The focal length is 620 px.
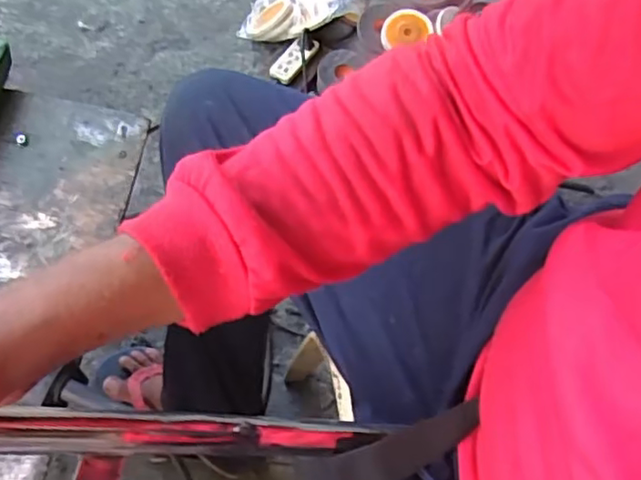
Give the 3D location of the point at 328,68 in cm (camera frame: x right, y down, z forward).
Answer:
(1.4, -30.8, 110.9)

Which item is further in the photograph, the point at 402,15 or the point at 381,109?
the point at 402,15

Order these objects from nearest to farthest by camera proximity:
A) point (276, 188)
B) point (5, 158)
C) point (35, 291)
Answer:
point (35, 291), point (276, 188), point (5, 158)

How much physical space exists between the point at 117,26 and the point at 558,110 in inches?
42.10

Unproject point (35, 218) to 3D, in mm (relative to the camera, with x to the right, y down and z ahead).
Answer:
(-261, -20, 550)

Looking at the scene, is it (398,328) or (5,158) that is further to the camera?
(5,158)

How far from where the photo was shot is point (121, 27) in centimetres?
115.1

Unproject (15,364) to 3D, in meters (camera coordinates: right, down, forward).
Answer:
(-0.115, 0.047, 0.229)

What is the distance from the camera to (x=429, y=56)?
1.009ft

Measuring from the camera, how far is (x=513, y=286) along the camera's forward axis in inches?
17.29

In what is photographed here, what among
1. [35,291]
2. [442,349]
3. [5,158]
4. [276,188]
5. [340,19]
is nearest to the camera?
[35,291]

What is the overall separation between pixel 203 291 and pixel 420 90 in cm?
13.9

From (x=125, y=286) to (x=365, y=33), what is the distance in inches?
39.97

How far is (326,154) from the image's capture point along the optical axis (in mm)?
287

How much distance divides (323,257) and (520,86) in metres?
0.12

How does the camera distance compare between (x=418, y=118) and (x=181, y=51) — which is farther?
(x=181, y=51)

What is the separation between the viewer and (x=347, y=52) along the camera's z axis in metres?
1.13

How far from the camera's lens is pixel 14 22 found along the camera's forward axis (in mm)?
1121

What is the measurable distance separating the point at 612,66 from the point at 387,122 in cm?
9.4

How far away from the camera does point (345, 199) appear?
0.961 ft

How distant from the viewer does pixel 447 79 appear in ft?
0.98

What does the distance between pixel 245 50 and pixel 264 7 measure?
9.7cm

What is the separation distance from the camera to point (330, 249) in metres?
0.31
